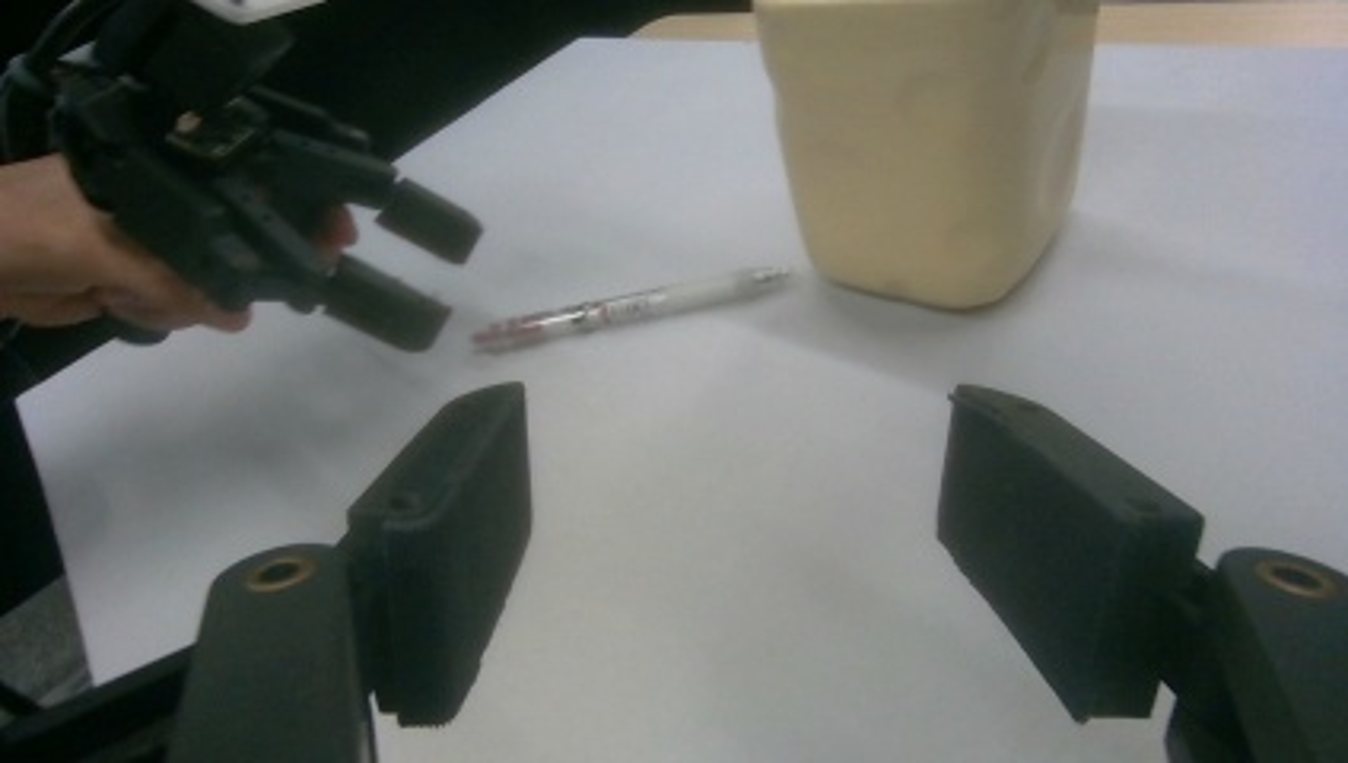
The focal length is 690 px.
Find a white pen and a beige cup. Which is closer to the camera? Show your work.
White pen: pixel (596, 313), depth: about 30.2 cm
Beige cup: pixel (929, 87), depth: about 18.9 cm
Comparison: 18.9 < 30.2
Answer: beige cup
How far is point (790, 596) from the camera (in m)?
0.193
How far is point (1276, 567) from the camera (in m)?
0.064
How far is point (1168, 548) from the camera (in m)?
0.066
